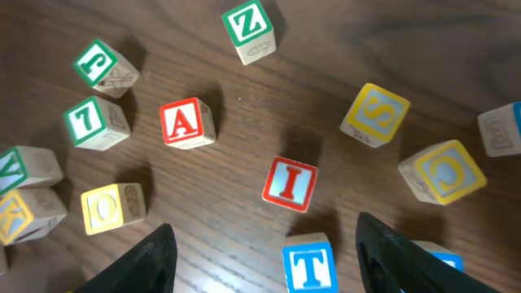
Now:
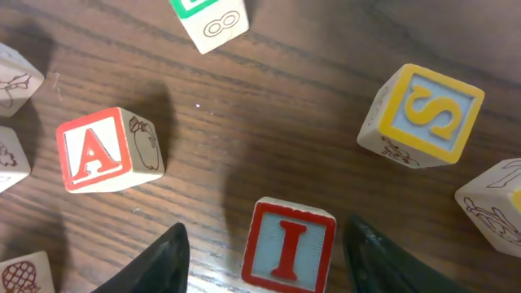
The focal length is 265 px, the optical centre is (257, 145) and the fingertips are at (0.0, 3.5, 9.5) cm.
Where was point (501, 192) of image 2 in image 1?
[413, 160]
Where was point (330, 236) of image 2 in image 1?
[313, 176]
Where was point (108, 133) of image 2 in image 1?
[190, 112]
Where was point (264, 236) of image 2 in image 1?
[277, 174]
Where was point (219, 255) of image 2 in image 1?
[248, 192]
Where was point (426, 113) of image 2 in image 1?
[375, 113]
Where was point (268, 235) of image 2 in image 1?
[279, 174]
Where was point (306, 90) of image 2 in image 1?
[310, 93]
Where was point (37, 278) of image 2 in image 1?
[137, 197]
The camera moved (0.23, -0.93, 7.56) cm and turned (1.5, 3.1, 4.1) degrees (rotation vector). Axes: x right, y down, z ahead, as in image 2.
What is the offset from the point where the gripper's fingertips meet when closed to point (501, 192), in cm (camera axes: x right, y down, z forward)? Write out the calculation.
Match in image 1: (413, 160)
Lens distortion: small
With the camera's turn undone = (413, 160) rotated by (-1.5, -3.1, -4.1) degrees = (395, 156)
Parallax in x = 395 - 501 = -106 px
Pixels from centre = 395 - 257 = 138 px
Depth = (focal length * move right - pixels from centre * move ahead) / parallax = (265 * 0.23 - 138 * 7.56) / (-106) = (60.95 - 1043.28) / (-106) = -982.33 / (-106) = 9.3 cm
Right of the camera = (x - centre x) * depth / focal length = (501 - 257) * 9.3 / 265 = 8.6 cm
Down from the camera = (y - centre y) * depth / focal length = (192 - 145) * 9.3 / 265 = 1.6 cm
Offset = (right, down, depth) - fingertips = (8.6, 1.6, 9.3) - (0.0, 3.5, 9.5) = (8.6, -1.9, -0.2) cm
Would closing now pinch that exact spot? no
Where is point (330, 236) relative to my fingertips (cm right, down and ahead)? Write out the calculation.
Match in image 1: (313, 176)
Lens distortion: small
With the camera's turn undone = (313, 176) rotated by (-1.5, -3.1, -4.1) degrees = (301, 179)
Parallax in y = 179 - 236 = -57 px
Pixels from centre = 179 - 145 = 34 px
Depth = (focal length * move down - pixels from centre * move ahead) / parallax = (265 * (-0.93) - 34 * 7.56) / (-57) = (-246.45 - 257.04) / (-57) = -503.49 / (-57) = 8.8 cm
Right of the camera = (x - centre x) * depth / focal length = (330 - 257) * 8.8 / 265 = 2.4 cm
Down from the camera = (y - centre y) * depth / focal length = (236 - 145) * 8.8 / 265 = 3.0 cm
Offset = (right, down, depth) - fingertips = (2.4, 3.0, 8.8) - (0.0, 3.5, 9.5) = (2.4, -0.5, -0.7) cm
Would closing now pinch that exact spot? maybe
